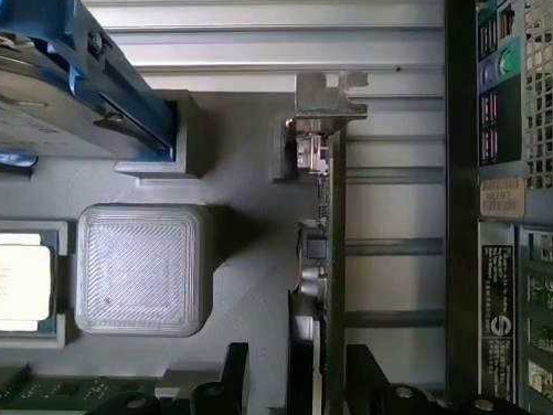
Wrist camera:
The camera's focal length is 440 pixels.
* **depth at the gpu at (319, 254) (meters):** 0.160
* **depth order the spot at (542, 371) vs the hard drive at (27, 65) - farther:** spot at (542, 371)
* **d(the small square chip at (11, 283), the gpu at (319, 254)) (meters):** 0.161
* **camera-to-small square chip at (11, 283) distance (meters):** 0.217
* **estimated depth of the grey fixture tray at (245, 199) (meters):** 0.235
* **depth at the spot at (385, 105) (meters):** 0.243
